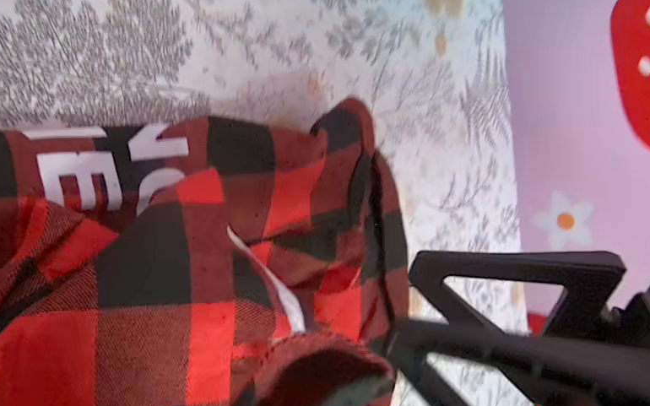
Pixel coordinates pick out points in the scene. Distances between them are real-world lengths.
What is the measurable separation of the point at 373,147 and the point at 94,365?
0.706 feet

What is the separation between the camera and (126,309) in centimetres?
18.4

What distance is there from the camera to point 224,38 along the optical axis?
309mm

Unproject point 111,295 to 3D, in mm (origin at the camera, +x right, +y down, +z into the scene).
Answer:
(-73, 30, 182)

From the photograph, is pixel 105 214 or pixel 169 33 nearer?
pixel 105 214

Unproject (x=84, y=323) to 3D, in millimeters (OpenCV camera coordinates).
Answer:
(-79, 37, 175)

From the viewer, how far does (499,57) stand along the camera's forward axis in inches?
23.65

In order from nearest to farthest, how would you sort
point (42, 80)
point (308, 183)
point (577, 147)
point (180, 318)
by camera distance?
1. point (180, 318)
2. point (42, 80)
3. point (308, 183)
4. point (577, 147)

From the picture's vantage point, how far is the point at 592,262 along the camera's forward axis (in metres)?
0.247

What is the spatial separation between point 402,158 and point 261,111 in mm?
152

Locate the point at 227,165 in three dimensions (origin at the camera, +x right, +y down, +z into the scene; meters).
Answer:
(-0.051, -0.017, 0.281)

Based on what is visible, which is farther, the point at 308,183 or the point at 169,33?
the point at 308,183

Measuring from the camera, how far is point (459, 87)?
1.730ft

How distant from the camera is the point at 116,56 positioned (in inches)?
10.00

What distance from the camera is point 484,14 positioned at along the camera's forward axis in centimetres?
57.6

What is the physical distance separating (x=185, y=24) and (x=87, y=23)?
56mm

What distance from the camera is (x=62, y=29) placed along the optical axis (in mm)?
233

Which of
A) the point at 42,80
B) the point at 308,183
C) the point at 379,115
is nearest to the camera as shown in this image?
the point at 42,80

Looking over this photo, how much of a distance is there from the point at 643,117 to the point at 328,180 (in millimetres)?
433

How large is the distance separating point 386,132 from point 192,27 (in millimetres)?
186

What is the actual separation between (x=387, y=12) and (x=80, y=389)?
1.145ft

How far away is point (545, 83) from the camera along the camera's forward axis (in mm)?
662

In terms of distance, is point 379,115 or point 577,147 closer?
point 379,115
